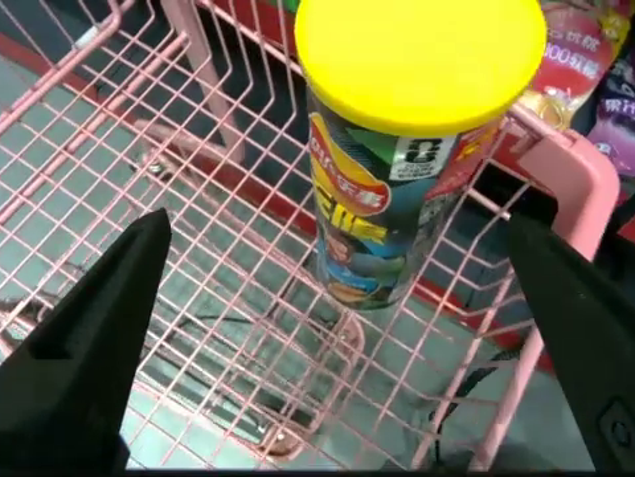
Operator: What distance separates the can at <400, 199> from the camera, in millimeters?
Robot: Approximately 154 mm.
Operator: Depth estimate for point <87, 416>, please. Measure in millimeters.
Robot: Approximately 75 mm.
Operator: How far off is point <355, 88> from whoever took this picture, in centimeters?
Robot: Approximately 11.8 cm.
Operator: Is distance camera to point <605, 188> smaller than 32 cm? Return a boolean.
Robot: True
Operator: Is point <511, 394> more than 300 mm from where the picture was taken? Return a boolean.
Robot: False
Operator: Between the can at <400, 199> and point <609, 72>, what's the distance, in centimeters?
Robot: Approximately 48.7 cm.
